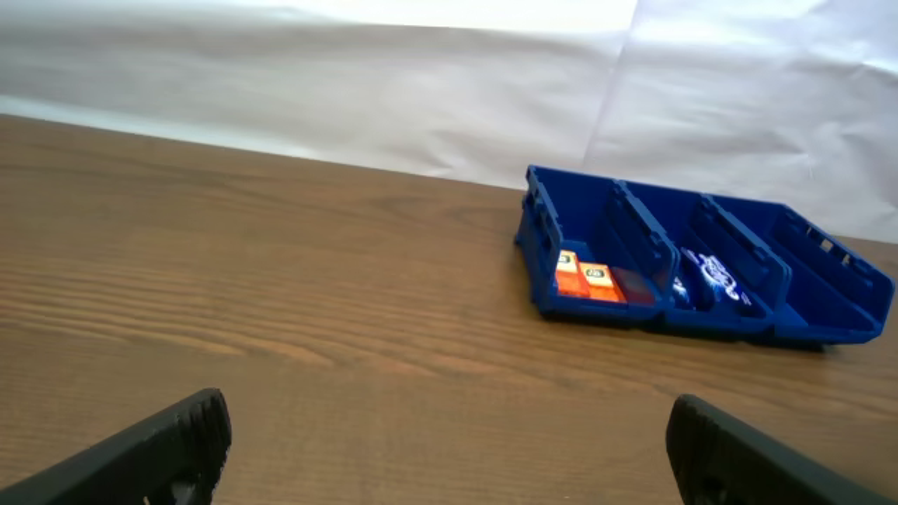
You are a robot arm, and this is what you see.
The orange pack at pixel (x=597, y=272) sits 341 millimetres from the gripper's fingertips.
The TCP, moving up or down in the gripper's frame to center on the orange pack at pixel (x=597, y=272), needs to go 123 millimetres down.
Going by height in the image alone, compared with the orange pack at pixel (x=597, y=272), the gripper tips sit lower.
